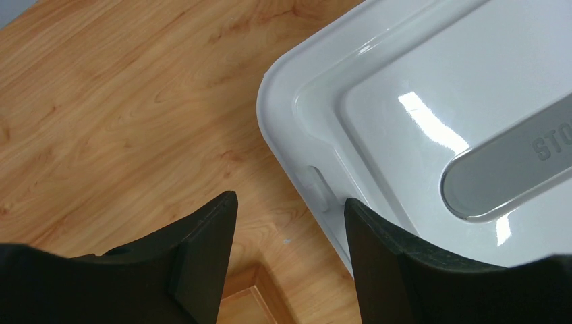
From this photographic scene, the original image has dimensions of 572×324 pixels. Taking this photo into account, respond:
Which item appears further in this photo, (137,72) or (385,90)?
(137,72)

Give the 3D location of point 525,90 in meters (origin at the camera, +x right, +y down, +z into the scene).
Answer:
(0.112, -0.035, 0.137)

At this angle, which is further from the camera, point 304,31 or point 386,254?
point 304,31

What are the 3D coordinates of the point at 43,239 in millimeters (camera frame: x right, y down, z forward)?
(-278, 84, 323)

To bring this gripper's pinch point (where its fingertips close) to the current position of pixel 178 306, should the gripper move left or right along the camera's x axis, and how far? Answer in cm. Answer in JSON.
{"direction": "left", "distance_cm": 2.9}

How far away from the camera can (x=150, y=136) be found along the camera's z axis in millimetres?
305

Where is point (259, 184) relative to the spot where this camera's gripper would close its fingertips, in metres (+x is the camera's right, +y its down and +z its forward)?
(-0.033, 0.002, 0.157)

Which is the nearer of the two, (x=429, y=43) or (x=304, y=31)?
(x=429, y=43)

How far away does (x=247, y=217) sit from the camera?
311 mm

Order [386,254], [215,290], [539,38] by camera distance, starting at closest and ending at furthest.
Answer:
[386,254] → [215,290] → [539,38]

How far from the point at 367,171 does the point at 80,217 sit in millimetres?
326

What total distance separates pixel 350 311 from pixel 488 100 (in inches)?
10.41

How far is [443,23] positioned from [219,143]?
0.226m

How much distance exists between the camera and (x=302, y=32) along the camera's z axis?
28.6cm

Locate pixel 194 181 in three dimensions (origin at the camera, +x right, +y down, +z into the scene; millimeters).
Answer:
(-102, 18, 309)

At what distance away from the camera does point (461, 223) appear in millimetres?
146

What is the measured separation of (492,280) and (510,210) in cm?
13.0

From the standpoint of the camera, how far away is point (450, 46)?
136mm

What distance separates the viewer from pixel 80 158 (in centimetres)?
31.1

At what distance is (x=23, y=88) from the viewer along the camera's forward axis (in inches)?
11.98

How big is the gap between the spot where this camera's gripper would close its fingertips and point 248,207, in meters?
0.168

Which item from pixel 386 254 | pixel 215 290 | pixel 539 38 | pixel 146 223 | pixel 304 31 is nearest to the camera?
pixel 386 254

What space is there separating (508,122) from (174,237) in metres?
0.156

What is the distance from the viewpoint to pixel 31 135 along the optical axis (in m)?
0.310

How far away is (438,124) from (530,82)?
47mm

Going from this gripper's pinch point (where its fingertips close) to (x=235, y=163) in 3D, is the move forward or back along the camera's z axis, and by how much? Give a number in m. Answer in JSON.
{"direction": "forward", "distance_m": 0.155}

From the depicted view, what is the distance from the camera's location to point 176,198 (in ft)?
1.023
